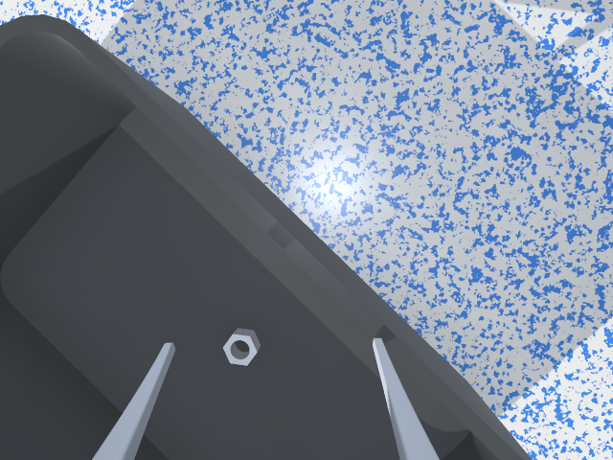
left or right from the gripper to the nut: left
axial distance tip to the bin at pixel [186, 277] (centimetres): 8.1
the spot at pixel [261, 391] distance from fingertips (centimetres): 11.1
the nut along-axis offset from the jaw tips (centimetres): 4.9
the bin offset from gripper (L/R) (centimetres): 6.6 to the left
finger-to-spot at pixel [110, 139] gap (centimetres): 17.7
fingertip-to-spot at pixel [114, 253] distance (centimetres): 15.0
